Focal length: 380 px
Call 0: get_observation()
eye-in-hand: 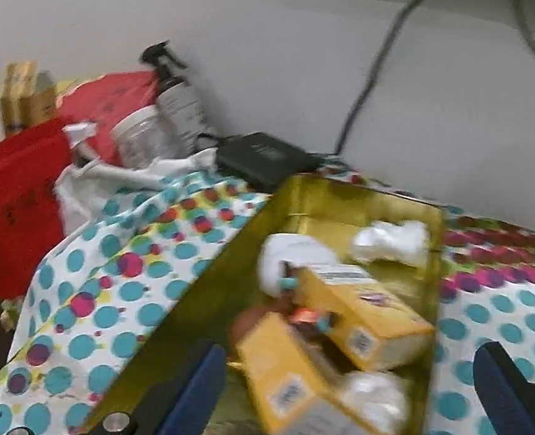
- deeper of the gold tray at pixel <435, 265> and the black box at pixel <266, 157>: the black box
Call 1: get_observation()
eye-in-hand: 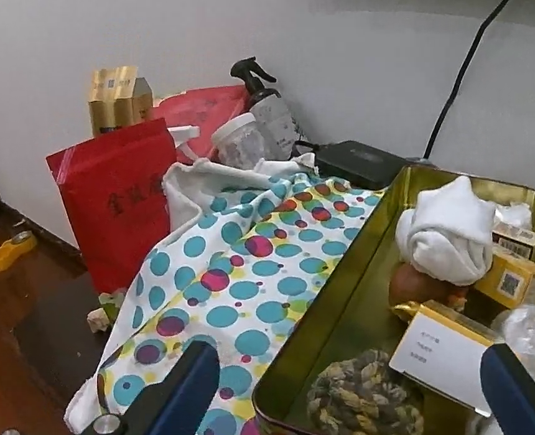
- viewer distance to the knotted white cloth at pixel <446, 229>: 7.9 inches
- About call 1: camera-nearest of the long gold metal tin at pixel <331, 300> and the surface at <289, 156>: the long gold metal tin at pixel <331, 300>
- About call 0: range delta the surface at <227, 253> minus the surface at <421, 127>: -6.0 inches
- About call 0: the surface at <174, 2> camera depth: 20.7 inches
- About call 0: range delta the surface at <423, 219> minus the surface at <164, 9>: -7.9 inches
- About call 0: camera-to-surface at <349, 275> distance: 10.6 inches
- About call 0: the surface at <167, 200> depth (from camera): 16.7 inches
